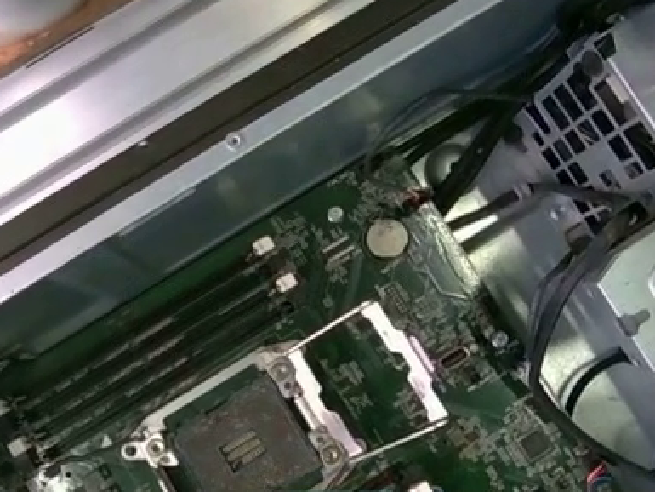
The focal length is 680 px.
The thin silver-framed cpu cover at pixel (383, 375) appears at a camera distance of 33 cm.
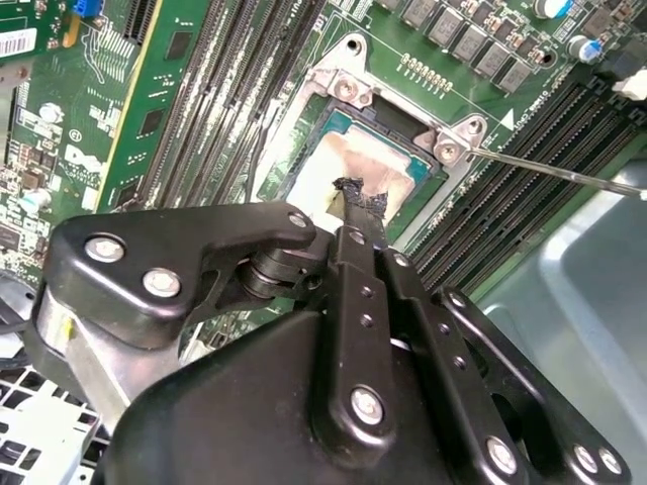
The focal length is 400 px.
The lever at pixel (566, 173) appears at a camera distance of 11 cm.
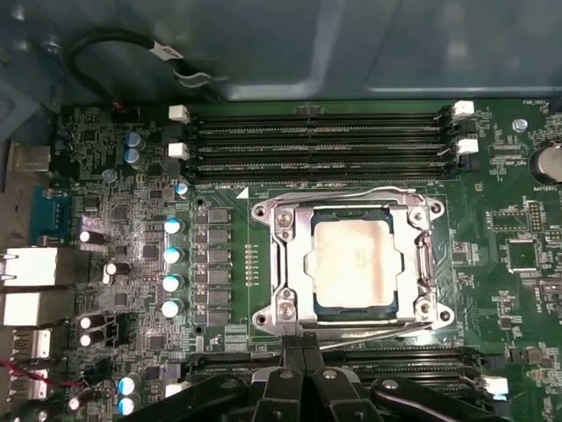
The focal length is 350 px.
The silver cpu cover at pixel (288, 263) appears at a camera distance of 18 cm.
